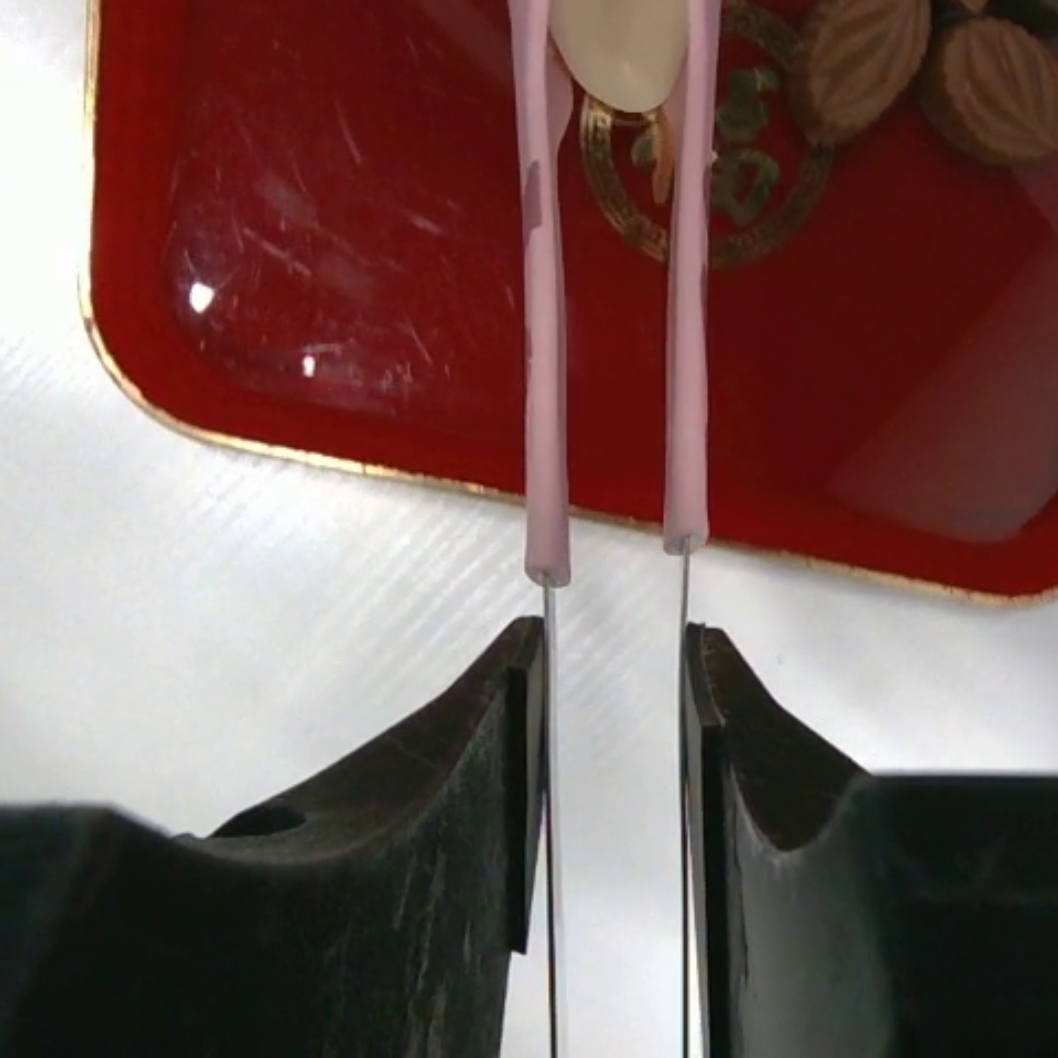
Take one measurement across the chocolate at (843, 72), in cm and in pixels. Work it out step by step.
Real size ~ 2.5 cm
Endpoints: (792, 72), (915, 72)
Apparent size = 915 - 792 = 123 px
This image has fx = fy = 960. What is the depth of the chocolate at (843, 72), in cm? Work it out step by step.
Distance from the camera = focal length * real size / apparent size = 960 * 2.5 / 123 = 19.5 cm
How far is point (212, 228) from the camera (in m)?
0.209
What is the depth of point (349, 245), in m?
0.211
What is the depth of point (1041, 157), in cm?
21.3
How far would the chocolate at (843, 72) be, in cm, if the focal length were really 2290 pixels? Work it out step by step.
Distance from the camera = focal length * real size / apparent size = 2290 * 2.5 / 123 = 46.5 cm
